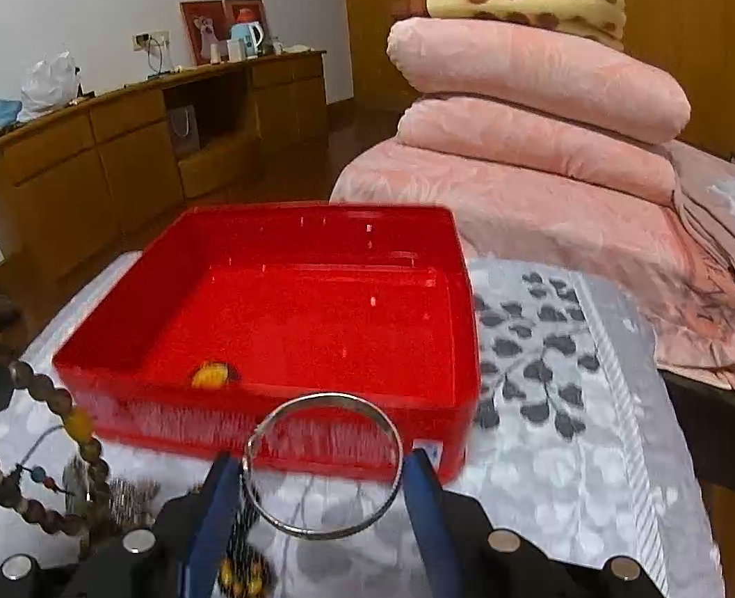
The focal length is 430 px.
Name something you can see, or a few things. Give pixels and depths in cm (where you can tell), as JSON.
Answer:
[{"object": "silver bangle", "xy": [320, 463]}, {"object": "red plastic tray", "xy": [464, 331]}, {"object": "dark pendant", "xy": [241, 572], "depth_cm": 16.3}, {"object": "grey leaf-pattern cloth", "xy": [549, 401], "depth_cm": 26.7}]

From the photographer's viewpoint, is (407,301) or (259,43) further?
(259,43)

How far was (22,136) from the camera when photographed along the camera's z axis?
1.03 metres

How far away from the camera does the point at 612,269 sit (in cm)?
63.9

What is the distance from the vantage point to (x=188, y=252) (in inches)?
15.02

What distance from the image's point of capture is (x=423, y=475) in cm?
10.2

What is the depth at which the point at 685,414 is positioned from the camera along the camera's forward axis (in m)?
0.59

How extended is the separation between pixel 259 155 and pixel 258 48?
2.142ft

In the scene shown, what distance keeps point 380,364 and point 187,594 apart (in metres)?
0.25

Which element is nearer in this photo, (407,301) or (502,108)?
(407,301)

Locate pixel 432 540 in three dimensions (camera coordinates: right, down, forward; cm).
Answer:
(1.6, 5.4, 8.6)

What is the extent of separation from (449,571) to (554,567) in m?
0.02

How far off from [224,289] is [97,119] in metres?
1.44

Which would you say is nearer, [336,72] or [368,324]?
[368,324]

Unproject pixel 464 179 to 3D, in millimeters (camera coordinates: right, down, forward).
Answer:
(186, -229, 785)

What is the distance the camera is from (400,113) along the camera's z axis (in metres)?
3.66

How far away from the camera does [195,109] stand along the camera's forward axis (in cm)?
189.9

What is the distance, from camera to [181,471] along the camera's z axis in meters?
0.22
